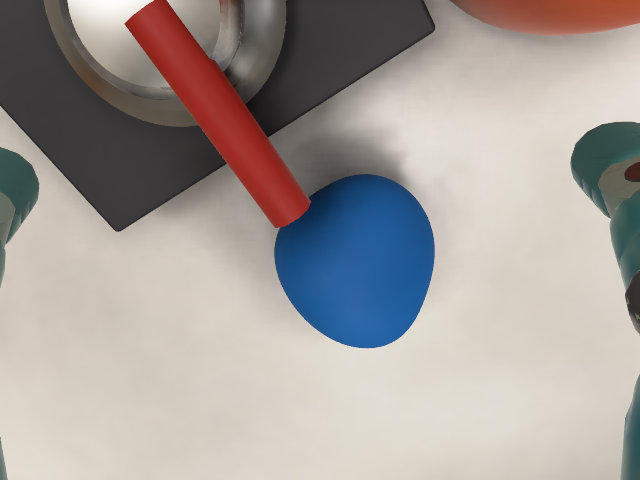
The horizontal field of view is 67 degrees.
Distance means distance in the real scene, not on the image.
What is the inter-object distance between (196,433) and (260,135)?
226 millimetres

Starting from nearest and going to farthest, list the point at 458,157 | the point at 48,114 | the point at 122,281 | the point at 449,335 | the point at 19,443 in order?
1. the point at 48,114
2. the point at 458,157
3. the point at 122,281
4. the point at 449,335
5. the point at 19,443

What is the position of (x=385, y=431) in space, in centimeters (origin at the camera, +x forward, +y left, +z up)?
(31.2, -4.2, -12.3)

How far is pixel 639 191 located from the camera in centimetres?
8.8

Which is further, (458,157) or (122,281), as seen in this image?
(122,281)

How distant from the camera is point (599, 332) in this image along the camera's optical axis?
0.28 m

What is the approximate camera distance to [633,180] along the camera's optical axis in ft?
0.30

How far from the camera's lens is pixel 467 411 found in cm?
30.7

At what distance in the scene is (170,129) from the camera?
0.605ft

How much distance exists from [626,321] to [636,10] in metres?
0.19

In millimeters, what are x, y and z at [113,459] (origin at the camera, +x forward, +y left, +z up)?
(313, 133, -142)

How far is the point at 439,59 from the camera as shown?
0.690ft

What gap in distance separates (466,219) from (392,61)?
0.09 meters

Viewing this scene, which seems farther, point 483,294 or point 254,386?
point 254,386

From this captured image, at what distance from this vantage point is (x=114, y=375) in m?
0.28

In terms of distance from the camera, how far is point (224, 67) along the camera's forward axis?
149 mm

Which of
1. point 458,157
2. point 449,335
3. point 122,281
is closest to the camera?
point 458,157

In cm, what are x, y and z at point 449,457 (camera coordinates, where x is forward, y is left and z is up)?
(32.5, -8.7, -14.6)

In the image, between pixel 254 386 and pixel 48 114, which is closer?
pixel 48 114

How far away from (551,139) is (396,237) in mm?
101

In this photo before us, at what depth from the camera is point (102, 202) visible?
0.20 m

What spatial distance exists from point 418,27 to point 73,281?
0.677ft

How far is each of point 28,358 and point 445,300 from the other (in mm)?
236
